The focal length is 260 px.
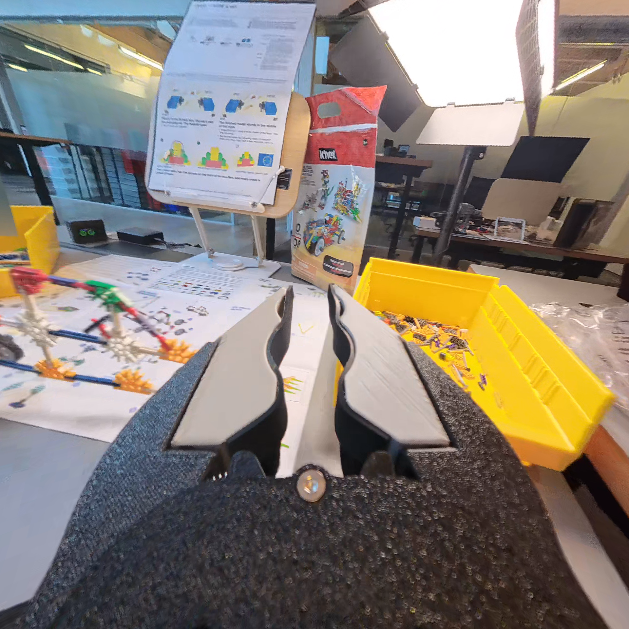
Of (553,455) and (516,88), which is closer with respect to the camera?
(553,455)

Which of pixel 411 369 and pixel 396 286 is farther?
pixel 396 286

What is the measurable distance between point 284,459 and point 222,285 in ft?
1.332

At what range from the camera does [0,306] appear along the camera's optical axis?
16.25 inches

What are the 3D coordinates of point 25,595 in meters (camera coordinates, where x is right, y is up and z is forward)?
(-0.169, -0.164, 0.154)

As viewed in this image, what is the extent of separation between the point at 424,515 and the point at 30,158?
13.406ft

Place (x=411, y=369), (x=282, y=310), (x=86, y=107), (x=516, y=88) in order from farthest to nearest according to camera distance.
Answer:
1. (x=86, y=107)
2. (x=516, y=88)
3. (x=282, y=310)
4. (x=411, y=369)

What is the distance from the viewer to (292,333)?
0.420 m

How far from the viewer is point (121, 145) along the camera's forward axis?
426.4cm

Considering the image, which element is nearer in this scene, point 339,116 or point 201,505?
point 201,505

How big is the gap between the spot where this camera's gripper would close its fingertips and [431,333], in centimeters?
35.8

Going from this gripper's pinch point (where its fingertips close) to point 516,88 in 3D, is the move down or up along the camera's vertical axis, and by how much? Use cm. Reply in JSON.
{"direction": "up", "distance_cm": 35.1}

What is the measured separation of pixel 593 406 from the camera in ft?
0.683

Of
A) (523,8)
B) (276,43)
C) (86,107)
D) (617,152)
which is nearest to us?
(523,8)

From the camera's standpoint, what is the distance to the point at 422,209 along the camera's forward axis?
3402 mm

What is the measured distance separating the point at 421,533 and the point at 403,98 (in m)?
0.667

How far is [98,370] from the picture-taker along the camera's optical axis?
0.315m

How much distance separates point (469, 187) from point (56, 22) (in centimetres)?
592.0

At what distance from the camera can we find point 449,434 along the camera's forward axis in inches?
2.56

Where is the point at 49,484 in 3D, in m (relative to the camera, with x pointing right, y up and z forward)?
(-0.205, -0.132, 0.205)

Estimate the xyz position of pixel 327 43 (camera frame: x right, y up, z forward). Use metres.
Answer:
(0.172, 3.501, 3.412)

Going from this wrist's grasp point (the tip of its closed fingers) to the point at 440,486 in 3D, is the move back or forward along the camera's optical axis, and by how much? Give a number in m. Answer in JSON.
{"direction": "back", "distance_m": 0.098}

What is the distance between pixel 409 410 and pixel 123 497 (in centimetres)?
6.7

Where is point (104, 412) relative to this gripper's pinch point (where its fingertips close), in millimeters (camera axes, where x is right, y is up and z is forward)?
(-210, -113, 112)

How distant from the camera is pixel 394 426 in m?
0.067

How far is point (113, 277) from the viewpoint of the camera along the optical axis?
53.9 centimetres

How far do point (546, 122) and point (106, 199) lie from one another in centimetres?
677.9
